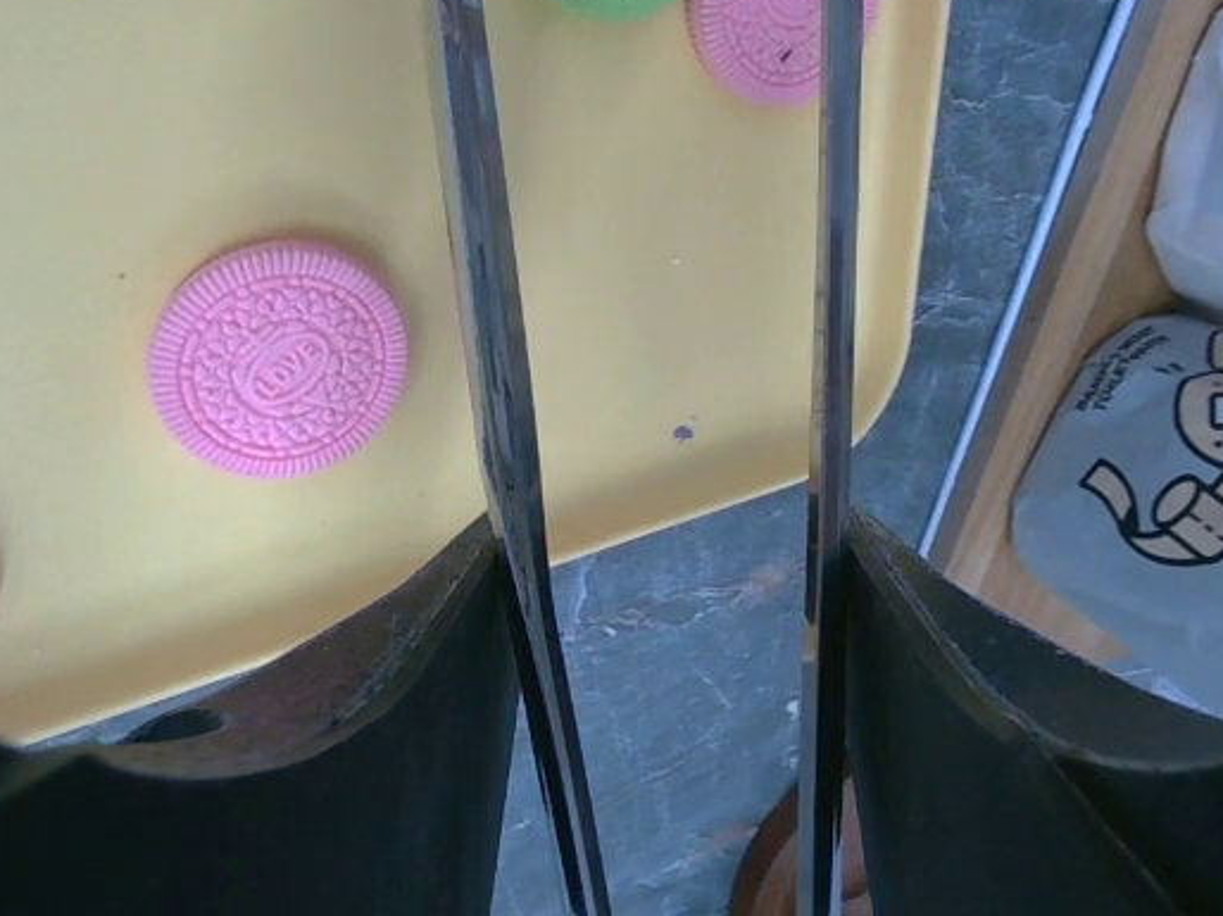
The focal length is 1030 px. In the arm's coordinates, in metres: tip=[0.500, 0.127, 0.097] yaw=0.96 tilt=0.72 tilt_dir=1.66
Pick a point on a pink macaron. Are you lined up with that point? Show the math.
Pink macaron: pixel (277, 353)
Where the gripper would land if lowered vertically: (471, 361)
Gap right in the image ~ -0.036 m
Gap up in the image ~ 0.011 m
Image right, in the arm's axes = (cos(yaw), sin(yaw)) = (cos(0.96), sin(0.96)) = (0.574, 0.819)
Image up, in the arm's axes = (-sin(yaw), cos(yaw)) = (-0.819, 0.574)
Move = gap right * image right + gap up * image up = -0.036 * (0.574, 0.819) + 0.011 * (-0.819, 0.574) = (-0.030, -0.023) m
Target = tip + move = (0.500, 0.127) + (-0.030, -0.023) = (0.470, 0.104) m
Length of the move = sqrt((-0.030)**2 + (-0.023)**2) = 0.038 m
Lined up (within 0.02 m)? 0.038 >= 0.02, so no
